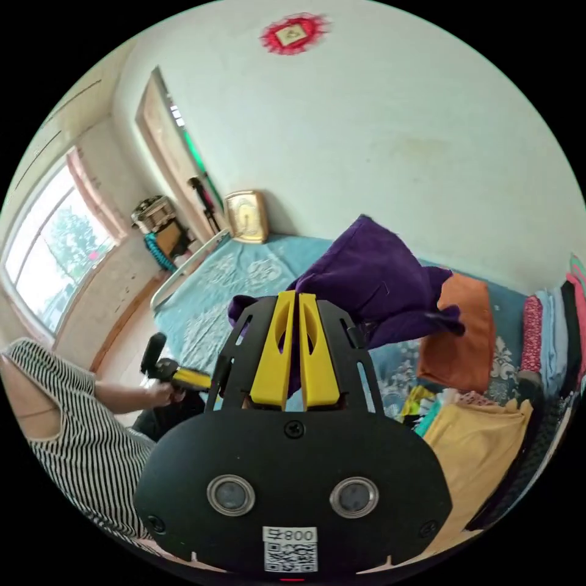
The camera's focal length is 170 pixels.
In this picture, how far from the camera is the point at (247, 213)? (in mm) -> 872 mm
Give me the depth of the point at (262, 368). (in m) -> 0.068 m
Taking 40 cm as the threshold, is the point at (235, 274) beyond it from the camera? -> yes
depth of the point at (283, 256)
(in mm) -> 795 mm
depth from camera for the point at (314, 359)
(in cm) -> 7.4 cm
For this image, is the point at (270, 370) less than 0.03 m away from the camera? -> no
